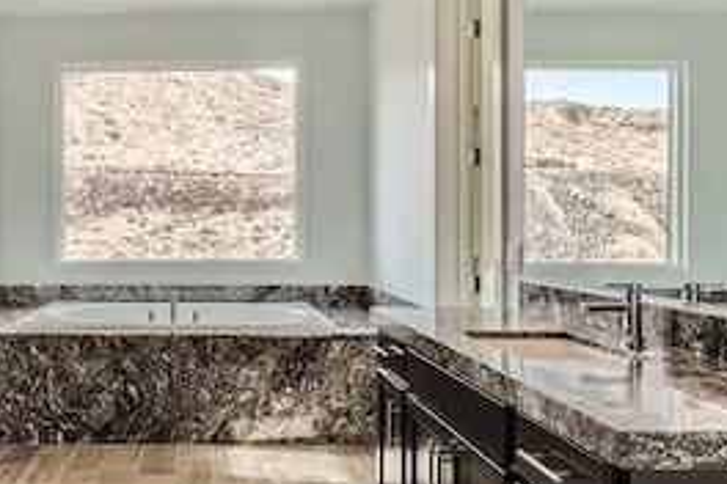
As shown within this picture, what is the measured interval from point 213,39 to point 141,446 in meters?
2.73

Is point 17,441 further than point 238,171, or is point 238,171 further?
point 238,171

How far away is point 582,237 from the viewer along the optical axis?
3.16 m

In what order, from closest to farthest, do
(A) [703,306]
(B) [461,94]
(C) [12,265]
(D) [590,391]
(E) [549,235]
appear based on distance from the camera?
(D) [590,391] → (A) [703,306] → (E) [549,235] → (B) [461,94] → (C) [12,265]

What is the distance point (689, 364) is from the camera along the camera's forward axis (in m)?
2.41

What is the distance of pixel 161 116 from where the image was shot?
20.8ft

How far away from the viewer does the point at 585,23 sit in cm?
309

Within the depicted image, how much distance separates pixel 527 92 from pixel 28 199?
149 inches

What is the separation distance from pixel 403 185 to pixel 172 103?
181cm

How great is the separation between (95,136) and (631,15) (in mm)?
4185

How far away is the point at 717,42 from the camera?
8.32ft

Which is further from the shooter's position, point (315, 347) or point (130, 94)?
point (130, 94)

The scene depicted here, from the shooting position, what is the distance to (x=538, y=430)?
6.46ft

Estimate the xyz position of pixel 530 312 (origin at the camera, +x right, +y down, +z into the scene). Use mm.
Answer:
(533, 232, 3499)

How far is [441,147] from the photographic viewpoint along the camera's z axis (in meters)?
4.67

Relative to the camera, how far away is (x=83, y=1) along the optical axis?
19.2 feet

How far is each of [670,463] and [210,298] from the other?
4.96 metres

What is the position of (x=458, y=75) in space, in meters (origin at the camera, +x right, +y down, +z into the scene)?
(0.41, -0.75, 4.67)

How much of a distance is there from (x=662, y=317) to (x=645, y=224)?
0.25m

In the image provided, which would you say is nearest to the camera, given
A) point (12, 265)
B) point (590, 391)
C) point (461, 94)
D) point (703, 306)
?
point (590, 391)

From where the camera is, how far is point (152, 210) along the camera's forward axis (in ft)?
20.8

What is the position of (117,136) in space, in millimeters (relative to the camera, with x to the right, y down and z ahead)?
(-1586, -686, 6281)

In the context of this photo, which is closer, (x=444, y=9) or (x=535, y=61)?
(x=535, y=61)
